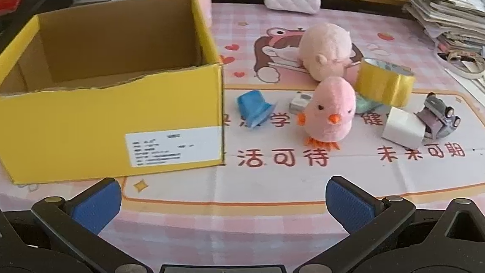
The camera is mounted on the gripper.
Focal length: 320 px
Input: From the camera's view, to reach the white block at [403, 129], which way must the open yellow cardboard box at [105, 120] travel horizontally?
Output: Right.
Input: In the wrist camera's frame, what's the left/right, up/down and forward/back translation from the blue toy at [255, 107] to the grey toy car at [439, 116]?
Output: Right by 21.7 centimetres, then down by 1.0 centimetres, then back by 5.8 centimetres.
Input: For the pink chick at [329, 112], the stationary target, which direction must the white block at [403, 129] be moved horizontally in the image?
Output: Left.
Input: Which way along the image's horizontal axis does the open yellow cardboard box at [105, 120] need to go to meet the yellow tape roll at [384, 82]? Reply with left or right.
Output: Right.
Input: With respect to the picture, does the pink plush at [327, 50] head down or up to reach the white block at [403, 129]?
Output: Down.
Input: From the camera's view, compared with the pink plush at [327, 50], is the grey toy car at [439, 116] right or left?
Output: Right.
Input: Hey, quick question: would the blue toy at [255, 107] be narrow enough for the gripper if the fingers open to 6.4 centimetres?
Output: Yep.
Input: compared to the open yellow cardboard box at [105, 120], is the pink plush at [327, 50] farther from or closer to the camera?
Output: Farther.
